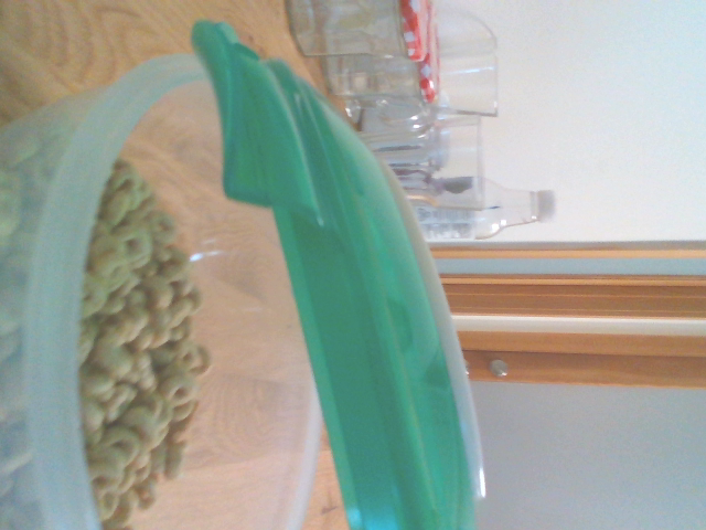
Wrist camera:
Query: How much distance separates the camera from point x=558, y=504?
Result: approximately 149.9cm
Query: Estimate how far from the lens point x=239, y=301 is.
Result: approximately 40.1cm
Query: Guess how far point x=466, y=74 is from the lens.
Result: approximately 71.2cm
Query: From where the camera sits, does point x=440, y=224 lie nearer than point x=324, y=53? True or false?
Result: false
Query: From the camera, how far is point x=642, y=181?
Result: approximately 104.2cm
